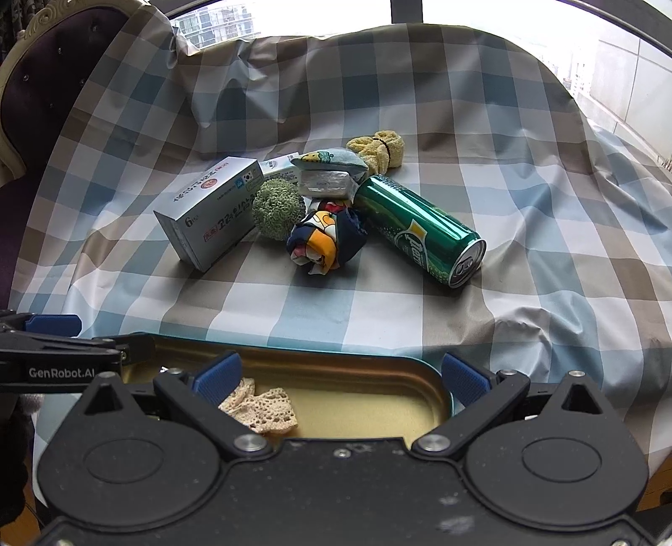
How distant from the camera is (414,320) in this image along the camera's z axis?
0.264m

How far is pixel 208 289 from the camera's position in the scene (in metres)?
0.311

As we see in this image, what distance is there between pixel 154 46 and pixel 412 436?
789 mm

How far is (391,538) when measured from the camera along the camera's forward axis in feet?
0.111

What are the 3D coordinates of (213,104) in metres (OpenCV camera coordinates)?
(-0.249, -0.329, 0.497)

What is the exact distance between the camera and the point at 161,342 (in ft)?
0.825

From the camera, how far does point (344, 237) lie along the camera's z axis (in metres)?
0.292

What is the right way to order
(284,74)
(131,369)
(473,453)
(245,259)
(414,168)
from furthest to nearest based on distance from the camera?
(284,74) → (414,168) → (245,259) → (131,369) → (473,453)

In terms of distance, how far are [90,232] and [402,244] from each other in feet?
1.618

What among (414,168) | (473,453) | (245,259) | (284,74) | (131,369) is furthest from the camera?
(284,74)

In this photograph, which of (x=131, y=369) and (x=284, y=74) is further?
(x=284, y=74)

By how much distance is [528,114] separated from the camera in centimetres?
42.5

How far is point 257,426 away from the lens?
20.4cm

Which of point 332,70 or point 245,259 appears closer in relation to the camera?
point 245,259

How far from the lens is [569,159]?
40.1 cm

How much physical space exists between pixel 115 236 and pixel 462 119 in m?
0.601

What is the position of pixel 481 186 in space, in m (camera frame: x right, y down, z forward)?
(0.188, -0.124, 0.389)

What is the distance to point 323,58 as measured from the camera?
0.465 metres

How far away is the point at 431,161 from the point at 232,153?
36.3cm

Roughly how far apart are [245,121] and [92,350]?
516 mm

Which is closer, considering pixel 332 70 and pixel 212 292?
pixel 212 292

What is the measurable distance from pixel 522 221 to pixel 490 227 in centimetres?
4.0

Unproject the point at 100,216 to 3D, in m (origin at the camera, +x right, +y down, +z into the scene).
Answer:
(-0.450, -0.111, 0.441)
